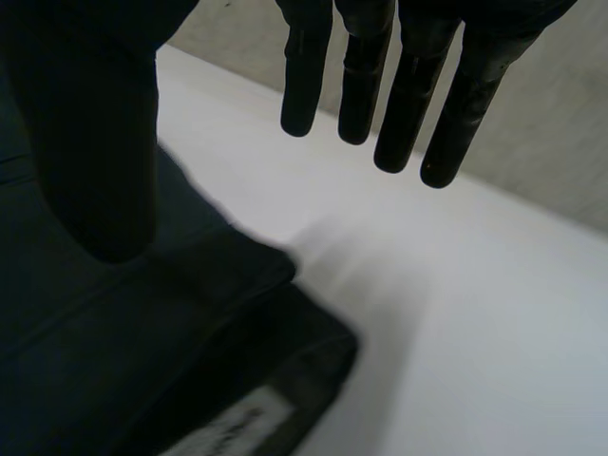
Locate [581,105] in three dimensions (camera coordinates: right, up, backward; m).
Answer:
(0.336, 0.142, -0.443)

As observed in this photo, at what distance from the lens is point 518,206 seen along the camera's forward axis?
0.48 meters

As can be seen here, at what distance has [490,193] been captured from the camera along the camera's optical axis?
0.49m

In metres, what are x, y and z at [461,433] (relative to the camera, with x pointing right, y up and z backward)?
(0.070, -0.091, -0.162)

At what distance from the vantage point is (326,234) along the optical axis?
10.64 inches

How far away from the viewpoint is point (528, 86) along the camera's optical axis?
0.46m

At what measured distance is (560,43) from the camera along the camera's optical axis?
43.3 centimetres

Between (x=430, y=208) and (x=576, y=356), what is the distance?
0.587 feet

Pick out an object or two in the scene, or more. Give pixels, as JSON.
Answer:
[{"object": "pale label", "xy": [233, 427]}]

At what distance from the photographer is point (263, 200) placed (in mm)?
288

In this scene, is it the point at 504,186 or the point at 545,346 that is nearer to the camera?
the point at 545,346

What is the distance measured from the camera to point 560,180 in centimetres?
47.8

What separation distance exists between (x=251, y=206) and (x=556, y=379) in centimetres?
21.8

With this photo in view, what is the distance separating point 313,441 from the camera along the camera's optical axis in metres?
0.15

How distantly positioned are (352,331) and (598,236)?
1.473ft

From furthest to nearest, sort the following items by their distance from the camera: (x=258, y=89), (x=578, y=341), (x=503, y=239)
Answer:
1. (x=258, y=89)
2. (x=503, y=239)
3. (x=578, y=341)

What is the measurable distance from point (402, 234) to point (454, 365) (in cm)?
12.9

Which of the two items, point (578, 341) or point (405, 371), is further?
point (578, 341)
